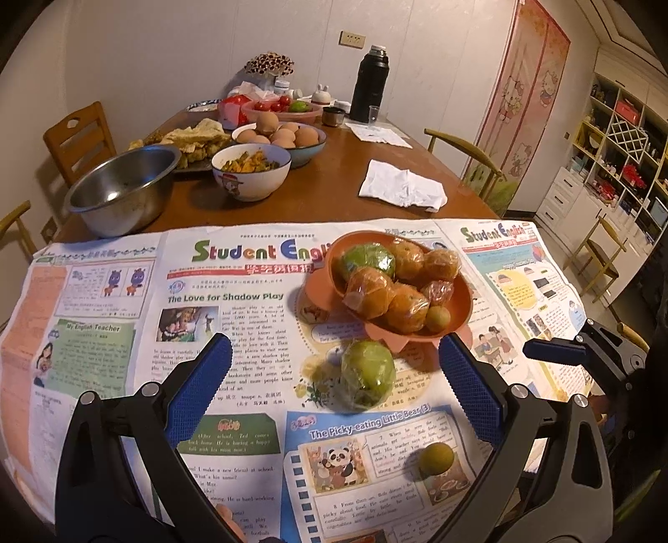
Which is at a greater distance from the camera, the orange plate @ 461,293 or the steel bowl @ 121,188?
the steel bowl
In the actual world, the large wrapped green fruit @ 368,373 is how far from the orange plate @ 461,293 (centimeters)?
about 15.3 centimeters
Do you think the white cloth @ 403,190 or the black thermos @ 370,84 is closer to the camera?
the white cloth
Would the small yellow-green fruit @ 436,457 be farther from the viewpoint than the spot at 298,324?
no
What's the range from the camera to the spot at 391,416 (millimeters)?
about 173 millimeters
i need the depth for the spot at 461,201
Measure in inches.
about 18.5 inches
